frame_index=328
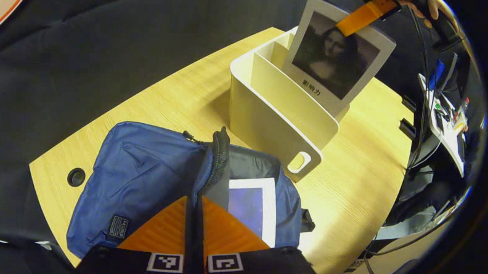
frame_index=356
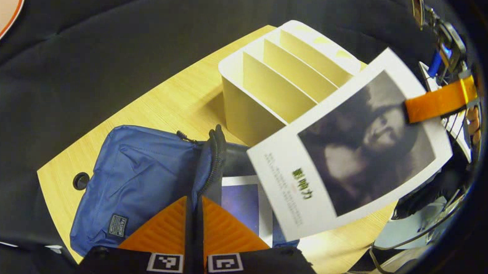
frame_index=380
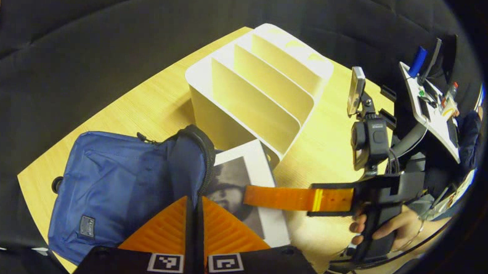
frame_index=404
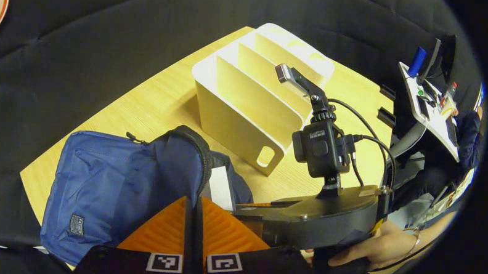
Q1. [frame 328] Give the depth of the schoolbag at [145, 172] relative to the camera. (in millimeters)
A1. 299

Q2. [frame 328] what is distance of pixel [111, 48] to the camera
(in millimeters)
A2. 296

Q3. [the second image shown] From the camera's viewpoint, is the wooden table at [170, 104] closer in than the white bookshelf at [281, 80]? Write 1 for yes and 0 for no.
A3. 0

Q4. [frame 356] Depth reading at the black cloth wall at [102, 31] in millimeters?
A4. 256

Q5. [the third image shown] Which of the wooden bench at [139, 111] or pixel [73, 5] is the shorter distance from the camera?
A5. pixel [73, 5]

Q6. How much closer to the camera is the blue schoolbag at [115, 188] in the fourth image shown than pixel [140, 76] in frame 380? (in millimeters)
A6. 209

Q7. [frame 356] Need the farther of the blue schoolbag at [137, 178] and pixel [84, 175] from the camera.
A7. pixel [84, 175]

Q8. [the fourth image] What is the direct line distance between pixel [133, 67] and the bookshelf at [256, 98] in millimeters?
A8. 353

